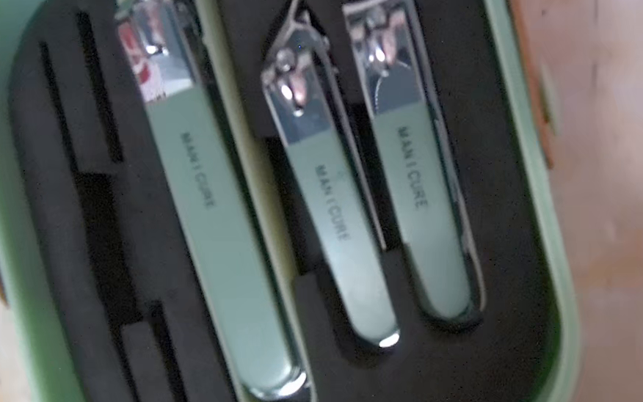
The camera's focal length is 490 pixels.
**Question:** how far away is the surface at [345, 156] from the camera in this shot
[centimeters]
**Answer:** 8.9

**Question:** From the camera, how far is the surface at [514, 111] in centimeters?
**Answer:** 7.9

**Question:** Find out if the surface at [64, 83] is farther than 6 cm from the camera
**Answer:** Yes

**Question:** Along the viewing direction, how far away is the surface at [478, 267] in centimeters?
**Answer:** 8.2

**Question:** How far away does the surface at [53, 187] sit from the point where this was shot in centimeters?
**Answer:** 11.2

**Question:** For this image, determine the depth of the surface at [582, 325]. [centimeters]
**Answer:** 8.5

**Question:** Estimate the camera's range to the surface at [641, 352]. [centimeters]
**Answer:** 8.0

